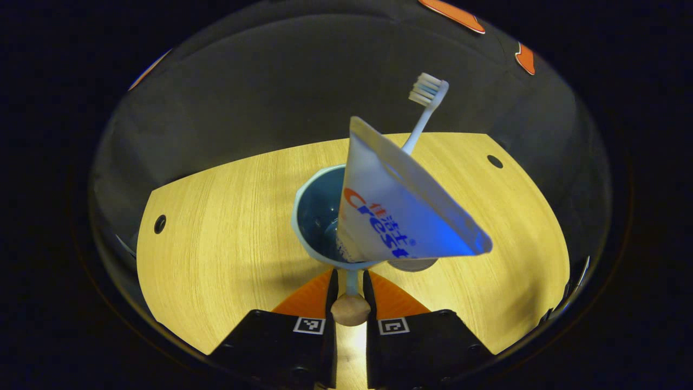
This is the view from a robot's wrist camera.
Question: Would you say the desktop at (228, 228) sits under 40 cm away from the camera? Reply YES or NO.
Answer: YES

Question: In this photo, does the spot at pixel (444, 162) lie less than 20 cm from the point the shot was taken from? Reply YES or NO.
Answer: NO

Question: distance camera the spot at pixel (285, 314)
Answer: 7.1 cm

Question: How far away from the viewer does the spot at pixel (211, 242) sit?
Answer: 26.1 cm

